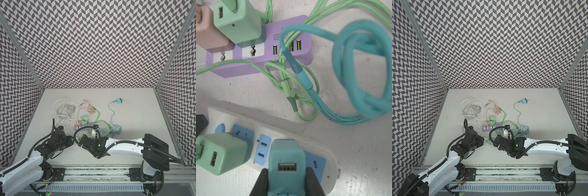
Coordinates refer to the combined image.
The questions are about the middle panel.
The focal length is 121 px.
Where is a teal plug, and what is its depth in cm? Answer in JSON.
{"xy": [286, 154], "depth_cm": 7.9}
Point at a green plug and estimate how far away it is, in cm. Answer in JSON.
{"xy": [222, 153], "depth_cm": 11.3}
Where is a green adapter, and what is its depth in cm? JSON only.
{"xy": [239, 21], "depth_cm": 12.0}
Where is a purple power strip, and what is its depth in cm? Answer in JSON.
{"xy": [230, 70], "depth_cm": 17.9}
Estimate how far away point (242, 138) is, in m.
0.147
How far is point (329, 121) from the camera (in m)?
0.157
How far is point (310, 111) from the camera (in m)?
0.164
